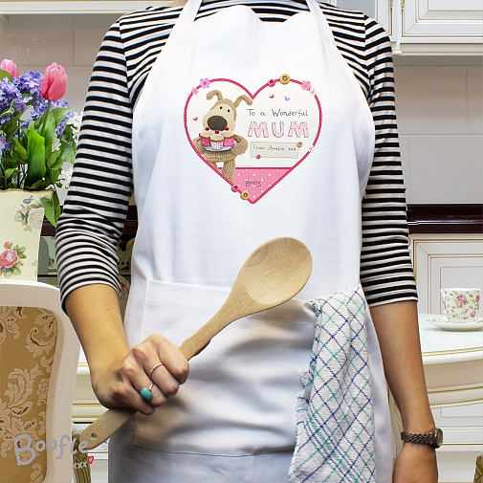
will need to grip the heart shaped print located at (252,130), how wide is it 17.9 centimetres
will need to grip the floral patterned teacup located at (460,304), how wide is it 7.9 centimetres
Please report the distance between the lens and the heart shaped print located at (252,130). 132.2 centimetres
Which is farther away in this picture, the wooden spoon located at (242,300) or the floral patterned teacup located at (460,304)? the floral patterned teacup
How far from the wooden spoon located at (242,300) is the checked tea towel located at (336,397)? 17.6 centimetres
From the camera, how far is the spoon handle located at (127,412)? 112.7 centimetres
